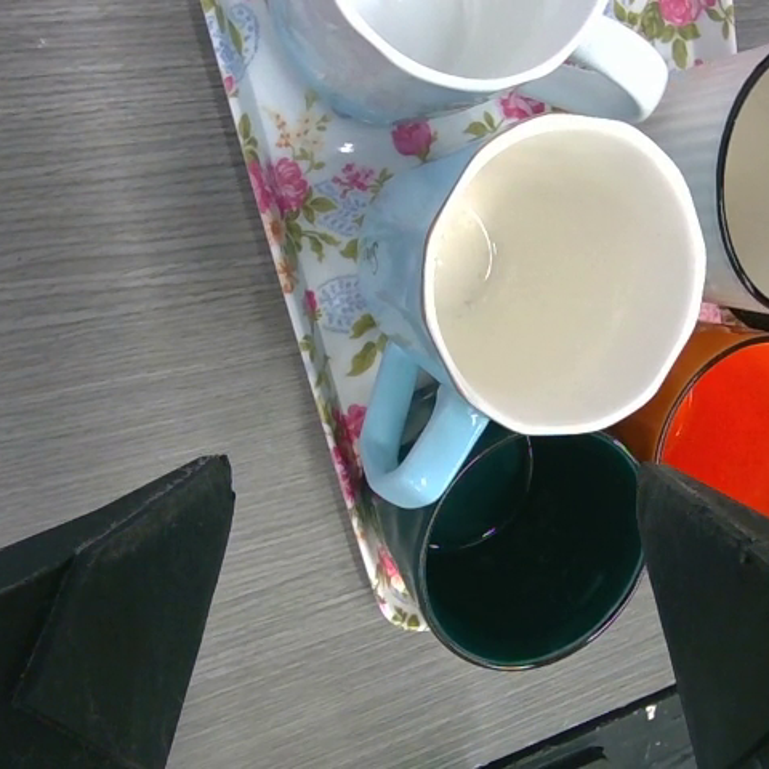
- how much do we shift the wrist sideways to center the fingers on the floral tray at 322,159
In centimeters, please.
= left: 4
- how far is the orange cup at 739,423 away from the gripper tips
In centimeters, please.
= 19
- Along the approach direction, how far must the gripper still advance to reach the floral tray? In centimeters, please.
= 15
- How far are the tips of the gripper jaws from the light blue cup at 555,351? In centimeters, please.
= 8
